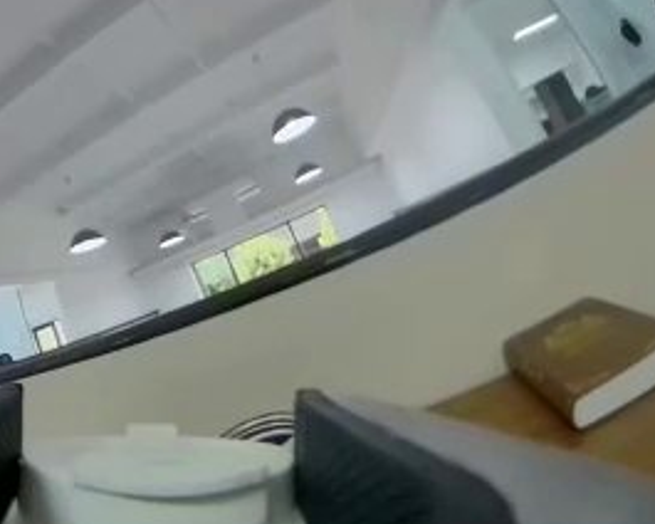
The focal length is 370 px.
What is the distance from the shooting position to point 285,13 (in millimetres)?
3670

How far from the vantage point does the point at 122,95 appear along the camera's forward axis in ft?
11.418

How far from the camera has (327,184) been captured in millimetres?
5850

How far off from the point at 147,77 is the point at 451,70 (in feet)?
10.051

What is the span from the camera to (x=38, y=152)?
3449 mm

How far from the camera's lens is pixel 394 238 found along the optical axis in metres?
0.627

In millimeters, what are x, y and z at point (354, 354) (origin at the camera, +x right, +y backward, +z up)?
(46, -623, -145)

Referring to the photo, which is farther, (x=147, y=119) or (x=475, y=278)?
(x=147, y=119)

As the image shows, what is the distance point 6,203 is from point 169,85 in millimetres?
3113

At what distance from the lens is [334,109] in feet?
19.077

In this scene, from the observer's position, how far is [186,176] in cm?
552.2

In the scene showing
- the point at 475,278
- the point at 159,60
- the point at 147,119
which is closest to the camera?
the point at 475,278

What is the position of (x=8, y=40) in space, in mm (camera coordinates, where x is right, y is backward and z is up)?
(-2518, -1974, 1893)

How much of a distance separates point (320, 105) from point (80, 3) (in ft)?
13.264

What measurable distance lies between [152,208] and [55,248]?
66.47 inches

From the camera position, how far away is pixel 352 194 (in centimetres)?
594.9

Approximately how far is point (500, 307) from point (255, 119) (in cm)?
539.9

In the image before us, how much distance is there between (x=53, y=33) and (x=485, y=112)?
3787mm

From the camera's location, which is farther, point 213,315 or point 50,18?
point 50,18

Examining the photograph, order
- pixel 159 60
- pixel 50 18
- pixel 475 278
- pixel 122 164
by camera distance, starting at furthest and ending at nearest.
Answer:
1. pixel 122 164
2. pixel 159 60
3. pixel 50 18
4. pixel 475 278

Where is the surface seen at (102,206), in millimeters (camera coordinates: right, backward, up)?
(-3407, -4991, 821)

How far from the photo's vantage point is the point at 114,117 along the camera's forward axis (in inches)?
144.63
